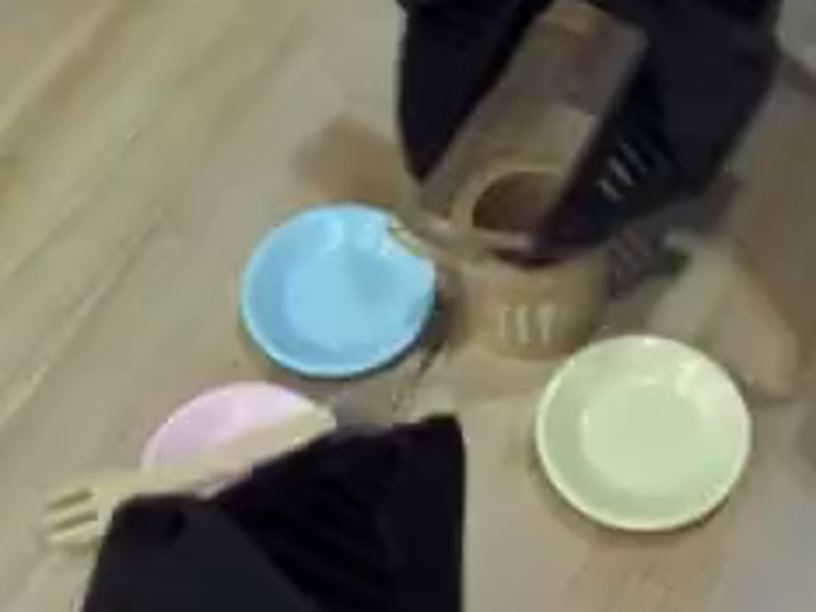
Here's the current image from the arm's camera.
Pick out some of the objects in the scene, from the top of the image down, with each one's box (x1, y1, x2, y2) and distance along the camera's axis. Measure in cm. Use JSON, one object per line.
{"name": "blue plate", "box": [242, 206, 438, 378], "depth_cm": 52.1}
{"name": "yellow plate", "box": [536, 336, 753, 532], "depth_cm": 48.6}
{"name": "pink plate", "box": [140, 381, 319, 469], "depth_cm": 49.3}
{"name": "wooden fork", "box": [42, 409, 340, 549], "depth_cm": 48.5}

